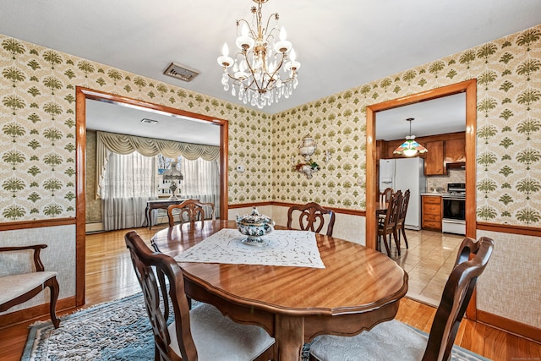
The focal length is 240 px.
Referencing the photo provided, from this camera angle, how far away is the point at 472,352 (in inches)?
65.6

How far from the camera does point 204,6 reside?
1.58m

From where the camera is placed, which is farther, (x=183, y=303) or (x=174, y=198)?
(x=174, y=198)

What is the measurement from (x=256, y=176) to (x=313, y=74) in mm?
1777

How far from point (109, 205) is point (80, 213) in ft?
11.9

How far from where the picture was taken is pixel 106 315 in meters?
2.04

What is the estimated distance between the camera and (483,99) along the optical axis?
6.73 feet

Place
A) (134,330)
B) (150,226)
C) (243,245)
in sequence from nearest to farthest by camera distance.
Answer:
1. (243,245)
2. (134,330)
3. (150,226)

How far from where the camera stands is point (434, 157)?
5691mm

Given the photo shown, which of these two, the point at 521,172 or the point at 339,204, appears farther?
the point at 339,204

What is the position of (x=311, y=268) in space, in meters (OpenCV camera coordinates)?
(0.20, 0.43, 1.17)

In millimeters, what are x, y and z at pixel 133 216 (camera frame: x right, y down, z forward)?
(-3328, 881, 5754)

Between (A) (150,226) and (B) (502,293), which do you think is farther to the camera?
(A) (150,226)

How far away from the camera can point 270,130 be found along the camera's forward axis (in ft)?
13.2

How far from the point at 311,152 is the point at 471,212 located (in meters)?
1.89

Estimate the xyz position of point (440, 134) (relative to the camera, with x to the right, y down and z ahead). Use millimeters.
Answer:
(3998, -1091, 5574)

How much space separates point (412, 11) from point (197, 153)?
596 cm

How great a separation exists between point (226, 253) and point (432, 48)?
94.7 inches

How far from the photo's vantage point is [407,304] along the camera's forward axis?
2314 mm

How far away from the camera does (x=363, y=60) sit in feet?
7.47

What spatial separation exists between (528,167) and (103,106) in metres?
4.98

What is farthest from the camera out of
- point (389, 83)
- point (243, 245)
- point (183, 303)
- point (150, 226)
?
point (150, 226)

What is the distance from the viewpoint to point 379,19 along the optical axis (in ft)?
5.56
